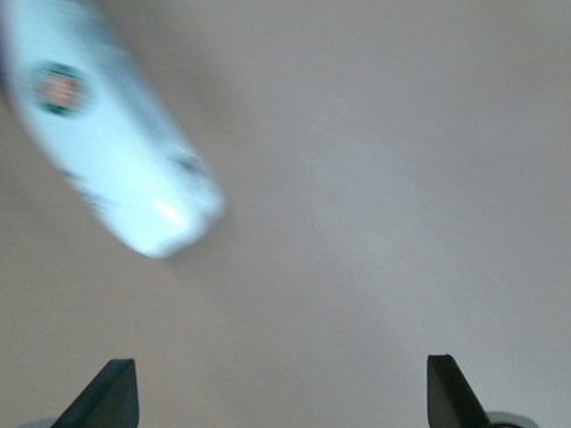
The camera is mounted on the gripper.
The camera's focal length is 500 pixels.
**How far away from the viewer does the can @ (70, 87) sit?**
~10.8 in.

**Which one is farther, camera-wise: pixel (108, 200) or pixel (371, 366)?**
Pixel (371, 366).

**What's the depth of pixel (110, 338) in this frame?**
~16.3 in.

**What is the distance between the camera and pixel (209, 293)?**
~16.2 in.

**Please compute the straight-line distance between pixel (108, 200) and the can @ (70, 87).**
~2.8 in.

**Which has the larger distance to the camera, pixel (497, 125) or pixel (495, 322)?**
Pixel (495, 322).

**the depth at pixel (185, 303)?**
~16.2 in.

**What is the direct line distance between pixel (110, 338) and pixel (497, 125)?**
~14.2 in.

